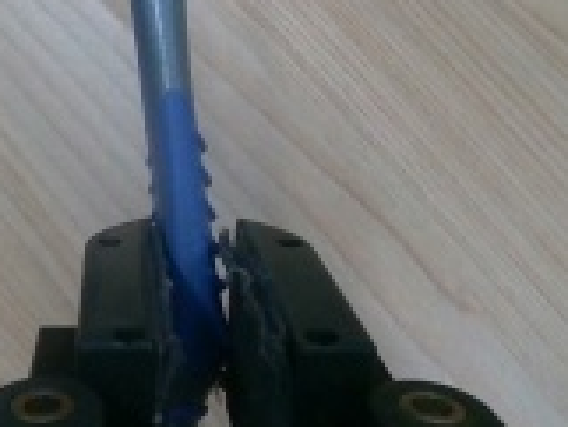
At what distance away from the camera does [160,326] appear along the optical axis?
7.6cm

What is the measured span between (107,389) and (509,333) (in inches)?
6.15

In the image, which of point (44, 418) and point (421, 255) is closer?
point (44, 418)

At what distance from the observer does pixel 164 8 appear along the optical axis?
0.08m

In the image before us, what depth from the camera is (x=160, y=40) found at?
83 mm

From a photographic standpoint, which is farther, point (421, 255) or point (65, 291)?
point (421, 255)

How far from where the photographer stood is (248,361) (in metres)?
0.09

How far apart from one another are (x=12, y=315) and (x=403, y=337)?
0.316ft

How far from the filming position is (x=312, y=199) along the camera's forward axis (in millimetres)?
202

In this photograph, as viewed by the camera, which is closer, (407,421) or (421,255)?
(407,421)

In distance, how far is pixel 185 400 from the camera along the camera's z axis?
91 mm

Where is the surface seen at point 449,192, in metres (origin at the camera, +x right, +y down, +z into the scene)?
(0.042, -0.005, 0.215)

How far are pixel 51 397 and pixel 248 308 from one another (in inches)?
0.99

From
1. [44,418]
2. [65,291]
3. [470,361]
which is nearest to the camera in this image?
[44,418]

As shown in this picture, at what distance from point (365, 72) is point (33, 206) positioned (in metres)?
0.10

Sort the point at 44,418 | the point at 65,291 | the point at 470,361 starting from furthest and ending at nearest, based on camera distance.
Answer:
the point at 470,361 → the point at 65,291 → the point at 44,418

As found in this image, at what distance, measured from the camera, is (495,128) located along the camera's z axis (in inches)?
8.89

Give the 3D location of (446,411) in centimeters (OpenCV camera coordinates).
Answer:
(1.5, 1.9, 7.5)

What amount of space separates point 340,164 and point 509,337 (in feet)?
0.20

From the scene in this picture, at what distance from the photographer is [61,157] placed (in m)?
0.18

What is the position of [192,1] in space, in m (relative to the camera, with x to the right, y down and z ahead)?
(-0.025, -0.056, 0.207)

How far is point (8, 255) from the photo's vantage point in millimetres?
172

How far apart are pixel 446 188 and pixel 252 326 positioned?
13.9 centimetres
